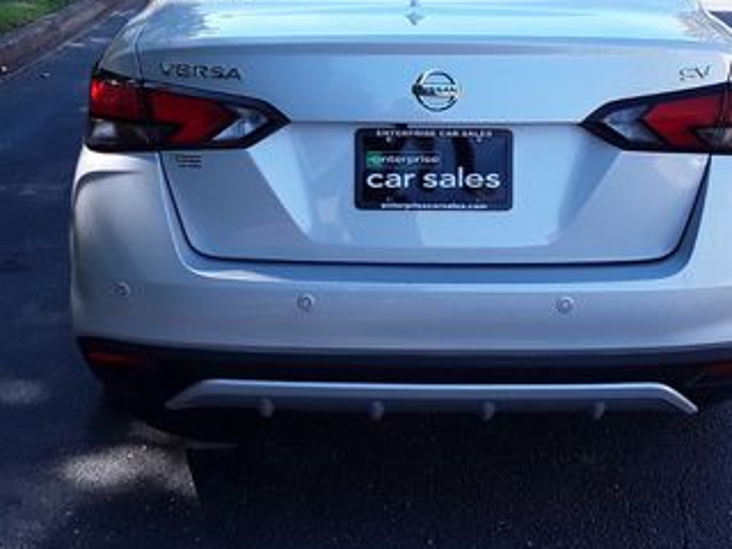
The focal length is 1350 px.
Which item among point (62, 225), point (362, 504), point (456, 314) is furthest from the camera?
point (62, 225)

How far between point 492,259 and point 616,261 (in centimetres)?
30

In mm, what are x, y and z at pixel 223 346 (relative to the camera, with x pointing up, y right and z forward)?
(-173, -346, 3292)

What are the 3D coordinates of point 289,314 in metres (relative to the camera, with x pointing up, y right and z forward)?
(-0.09, -0.18, 3.24)

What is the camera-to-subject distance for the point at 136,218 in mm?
3378

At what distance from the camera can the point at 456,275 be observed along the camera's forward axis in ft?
10.6

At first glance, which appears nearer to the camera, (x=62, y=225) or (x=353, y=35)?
(x=353, y=35)

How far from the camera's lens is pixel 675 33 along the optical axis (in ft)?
11.3

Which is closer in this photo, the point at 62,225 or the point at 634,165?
the point at 634,165

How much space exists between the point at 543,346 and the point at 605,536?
703 mm

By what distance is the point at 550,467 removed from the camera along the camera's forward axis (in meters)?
4.03

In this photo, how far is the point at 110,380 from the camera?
354 cm

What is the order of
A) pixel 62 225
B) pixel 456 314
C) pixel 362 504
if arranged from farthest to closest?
1. pixel 62 225
2. pixel 362 504
3. pixel 456 314

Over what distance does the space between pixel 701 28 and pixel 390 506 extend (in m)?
1.55

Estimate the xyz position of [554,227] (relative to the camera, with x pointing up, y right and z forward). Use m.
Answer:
(0.11, 0.46, 3.27)

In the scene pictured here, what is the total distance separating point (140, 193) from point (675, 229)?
1331 mm

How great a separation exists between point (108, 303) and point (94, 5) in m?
11.4

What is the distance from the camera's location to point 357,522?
370 cm

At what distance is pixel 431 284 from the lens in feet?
10.5

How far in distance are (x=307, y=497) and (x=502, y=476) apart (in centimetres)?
57

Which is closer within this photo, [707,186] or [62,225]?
[707,186]

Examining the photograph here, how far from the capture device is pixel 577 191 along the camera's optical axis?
3.27 meters

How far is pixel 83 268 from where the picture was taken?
11.5ft
